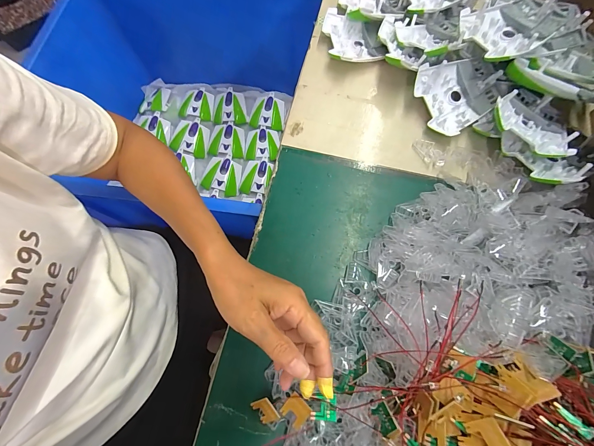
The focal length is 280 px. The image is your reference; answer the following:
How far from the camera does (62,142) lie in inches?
9.51

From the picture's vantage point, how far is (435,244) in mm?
305

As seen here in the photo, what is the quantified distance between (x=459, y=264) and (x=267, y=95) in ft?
2.177

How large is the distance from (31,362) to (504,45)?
595 mm

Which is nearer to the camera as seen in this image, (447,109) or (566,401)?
(566,401)

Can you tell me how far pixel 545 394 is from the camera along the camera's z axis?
0.225 meters

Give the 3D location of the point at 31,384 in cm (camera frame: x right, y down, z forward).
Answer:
(-25.1, 15.2, 26.0)

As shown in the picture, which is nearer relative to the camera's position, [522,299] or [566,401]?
[566,401]

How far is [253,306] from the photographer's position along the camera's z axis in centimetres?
22.4

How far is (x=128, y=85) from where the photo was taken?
0.792 metres

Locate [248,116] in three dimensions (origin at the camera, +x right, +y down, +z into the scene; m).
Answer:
(-0.133, -0.294, 0.760)

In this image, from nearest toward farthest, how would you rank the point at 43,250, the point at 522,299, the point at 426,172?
the point at 43,250 → the point at 522,299 → the point at 426,172

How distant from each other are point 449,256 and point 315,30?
1.384 ft

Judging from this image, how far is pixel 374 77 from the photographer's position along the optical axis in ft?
1.396

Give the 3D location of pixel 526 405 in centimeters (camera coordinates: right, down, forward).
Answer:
(18.0, 14.3, 21.6)

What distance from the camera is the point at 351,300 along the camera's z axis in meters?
0.318

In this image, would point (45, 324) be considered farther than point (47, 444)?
No

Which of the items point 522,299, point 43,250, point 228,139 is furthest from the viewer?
point 228,139

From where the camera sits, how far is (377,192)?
0.374m

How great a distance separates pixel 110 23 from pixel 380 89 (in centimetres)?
69.9

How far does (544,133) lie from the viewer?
13.84 inches

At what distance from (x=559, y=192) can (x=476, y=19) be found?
25.5 centimetres

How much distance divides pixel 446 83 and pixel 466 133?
76 millimetres
